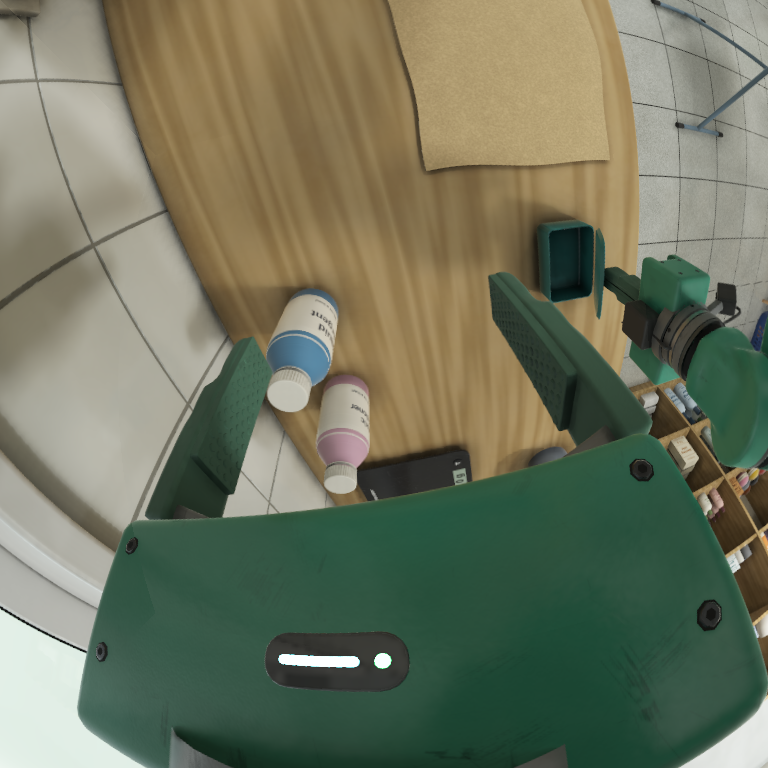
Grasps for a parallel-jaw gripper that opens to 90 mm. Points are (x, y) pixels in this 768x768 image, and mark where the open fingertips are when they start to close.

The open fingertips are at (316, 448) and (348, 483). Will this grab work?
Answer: Yes

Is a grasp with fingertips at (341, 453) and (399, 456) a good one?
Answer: No

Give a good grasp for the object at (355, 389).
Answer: [[314, 463], [367, 459]]

